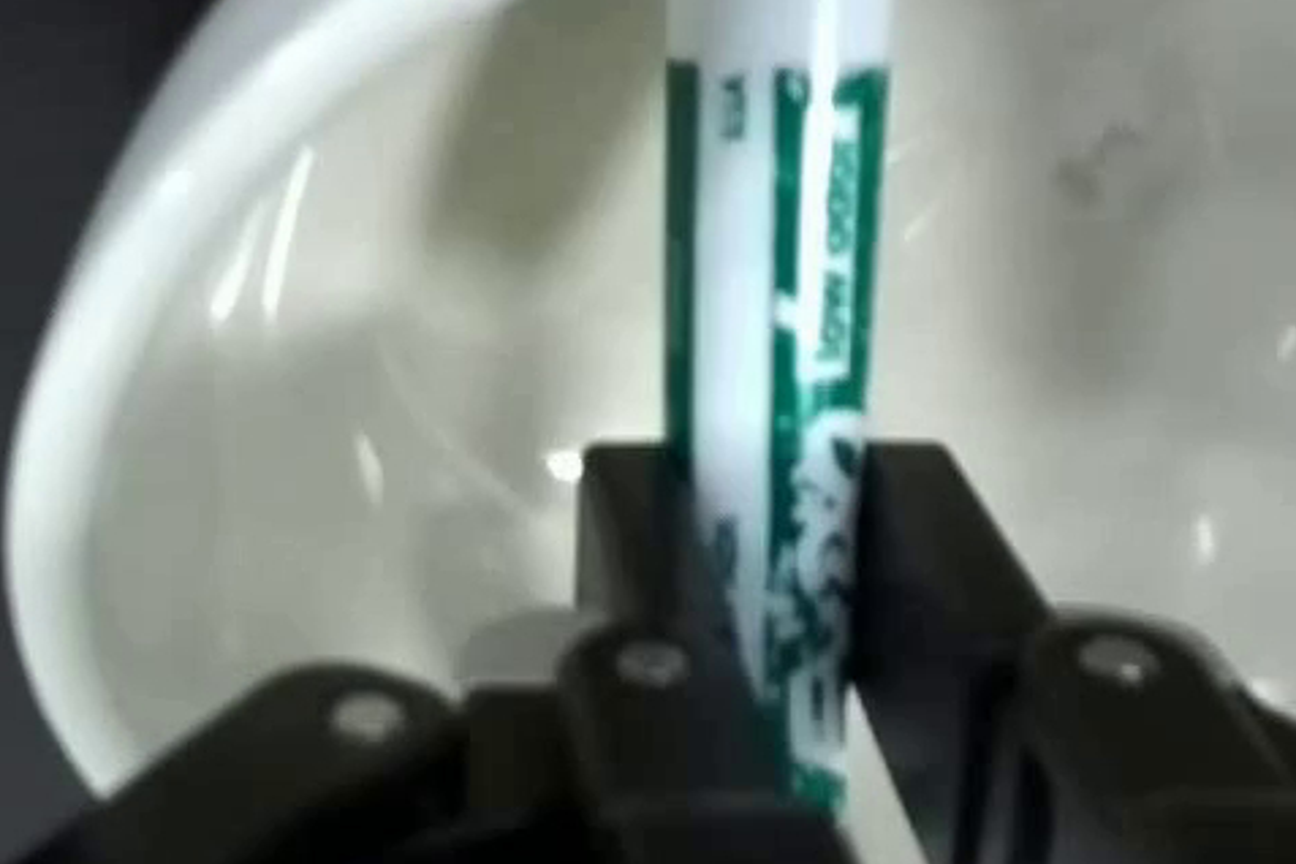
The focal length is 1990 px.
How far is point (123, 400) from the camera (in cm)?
12.8
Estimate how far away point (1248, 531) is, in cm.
17.5
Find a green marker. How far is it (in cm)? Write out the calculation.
Location: (786, 270)
Edge pixels: (666, 319), (870, 329)
Apparent size = √((870 − 666)² + (329 − 319)²) = 204 px
Real size ≈ 1.5 cm
Distance = focal length × real size / apparent size = 1990 × 1.5 / 204 = 14.6 cm
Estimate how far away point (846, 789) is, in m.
0.164
